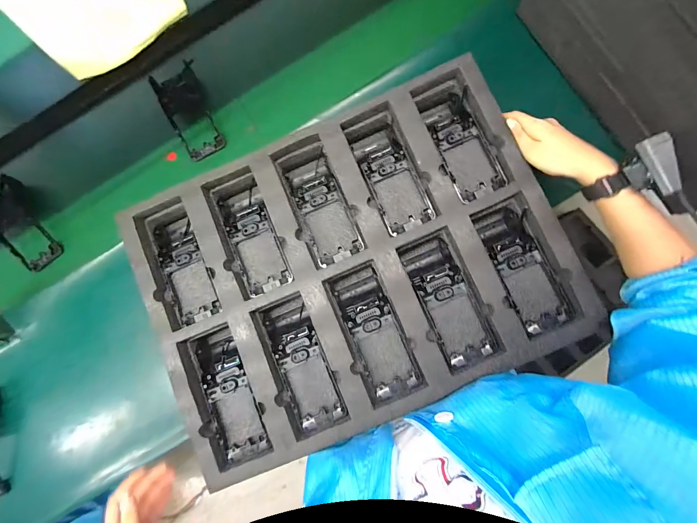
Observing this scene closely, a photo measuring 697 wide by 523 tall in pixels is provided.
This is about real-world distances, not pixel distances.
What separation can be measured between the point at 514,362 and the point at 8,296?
100.5 cm

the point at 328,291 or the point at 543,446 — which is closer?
the point at 543,446

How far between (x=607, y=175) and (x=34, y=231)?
0.917 m

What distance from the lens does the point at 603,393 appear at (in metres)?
0.258

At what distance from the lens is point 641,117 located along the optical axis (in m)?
0.431

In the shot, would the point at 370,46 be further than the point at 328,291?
Yes

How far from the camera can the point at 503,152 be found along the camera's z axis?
43.1 centimetres

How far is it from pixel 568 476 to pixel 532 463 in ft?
0.127

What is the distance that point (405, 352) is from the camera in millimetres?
435

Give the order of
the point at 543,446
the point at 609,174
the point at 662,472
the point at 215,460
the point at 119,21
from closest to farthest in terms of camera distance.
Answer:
the point at 662,472, the point at 543,446, the point at 119,21, the point at 609,174, the point at 215,460

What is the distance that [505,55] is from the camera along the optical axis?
1.881 ft

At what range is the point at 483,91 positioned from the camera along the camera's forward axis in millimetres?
436

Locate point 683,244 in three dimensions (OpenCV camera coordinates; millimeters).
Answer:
(382, -20, 342)

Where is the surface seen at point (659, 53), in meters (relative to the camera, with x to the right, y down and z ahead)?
(0.398, -0.266, 0.385)

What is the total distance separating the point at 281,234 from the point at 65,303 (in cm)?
42.3

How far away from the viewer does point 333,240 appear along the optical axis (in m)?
0.460

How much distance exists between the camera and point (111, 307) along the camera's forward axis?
580 millimetres

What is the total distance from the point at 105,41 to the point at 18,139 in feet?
1.831

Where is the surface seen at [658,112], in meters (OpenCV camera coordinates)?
(0.427, -0.205, 0.414)

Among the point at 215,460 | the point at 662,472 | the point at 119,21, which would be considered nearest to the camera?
the point at 662,472

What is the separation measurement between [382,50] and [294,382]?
620mm

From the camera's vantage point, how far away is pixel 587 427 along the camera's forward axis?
0.239 metres

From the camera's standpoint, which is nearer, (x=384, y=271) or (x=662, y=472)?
(x=662, y=472)
